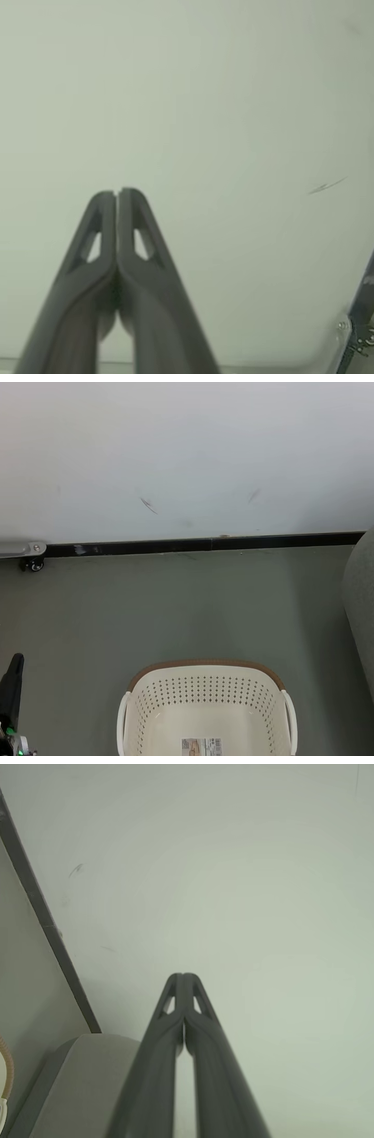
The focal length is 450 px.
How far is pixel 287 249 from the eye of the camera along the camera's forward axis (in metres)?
0.965

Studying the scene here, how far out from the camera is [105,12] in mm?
685

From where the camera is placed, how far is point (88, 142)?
2.586ft

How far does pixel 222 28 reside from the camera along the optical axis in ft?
2.378

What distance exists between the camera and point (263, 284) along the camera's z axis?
100.5cm

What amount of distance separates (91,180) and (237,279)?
1.278 ft

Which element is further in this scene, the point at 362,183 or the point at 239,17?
the point at 362,183

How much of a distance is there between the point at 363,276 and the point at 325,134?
35.5 cm

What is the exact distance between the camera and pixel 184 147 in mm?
818

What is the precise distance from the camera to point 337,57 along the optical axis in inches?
30.57

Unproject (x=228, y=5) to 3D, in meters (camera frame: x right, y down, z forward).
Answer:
(0.057, -0.265, 0.710)

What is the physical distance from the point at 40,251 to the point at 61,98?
0.326 meters

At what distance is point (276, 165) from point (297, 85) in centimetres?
14.4

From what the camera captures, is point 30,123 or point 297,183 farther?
point 297,183

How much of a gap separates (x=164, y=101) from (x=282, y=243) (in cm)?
38.7

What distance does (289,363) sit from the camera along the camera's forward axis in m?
1.137

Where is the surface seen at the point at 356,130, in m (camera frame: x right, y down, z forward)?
(0.280, -0.093, 0.848)

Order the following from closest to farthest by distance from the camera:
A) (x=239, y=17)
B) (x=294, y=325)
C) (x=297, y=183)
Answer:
1. (x=239, y=17)
2. (x=297, y=183)
3. (x=294, y=325)

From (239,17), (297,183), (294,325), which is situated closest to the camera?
(239,17)

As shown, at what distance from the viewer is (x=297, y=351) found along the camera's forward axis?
44.14 inches

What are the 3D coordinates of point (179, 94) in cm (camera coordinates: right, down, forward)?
(-1.5, -15.2, 76.8)

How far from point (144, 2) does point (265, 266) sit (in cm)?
57.0

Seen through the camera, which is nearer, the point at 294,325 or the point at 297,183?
the point at 297,183
